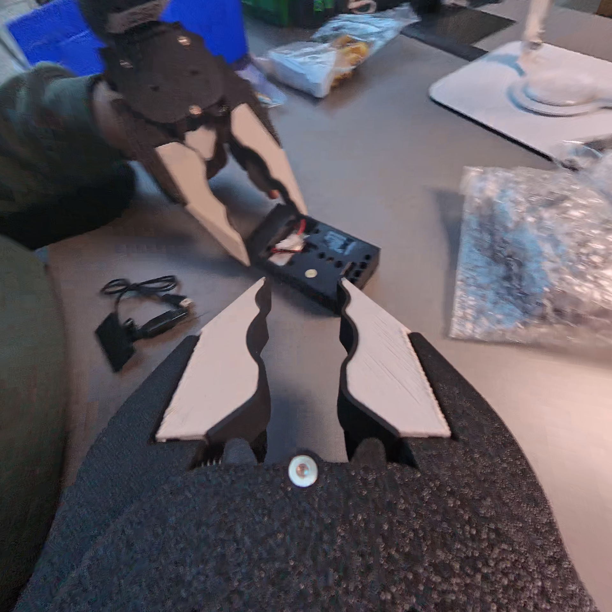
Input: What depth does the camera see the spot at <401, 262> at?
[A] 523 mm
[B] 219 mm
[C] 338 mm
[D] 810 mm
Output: B
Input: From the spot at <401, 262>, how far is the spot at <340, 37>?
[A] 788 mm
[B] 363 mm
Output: B
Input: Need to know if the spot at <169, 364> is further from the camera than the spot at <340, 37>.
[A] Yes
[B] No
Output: B
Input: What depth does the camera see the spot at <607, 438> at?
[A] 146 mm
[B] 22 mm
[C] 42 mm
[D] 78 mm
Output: A
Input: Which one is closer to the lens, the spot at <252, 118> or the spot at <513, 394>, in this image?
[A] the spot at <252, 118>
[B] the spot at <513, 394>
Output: B
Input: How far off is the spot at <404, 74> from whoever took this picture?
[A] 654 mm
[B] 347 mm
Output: B
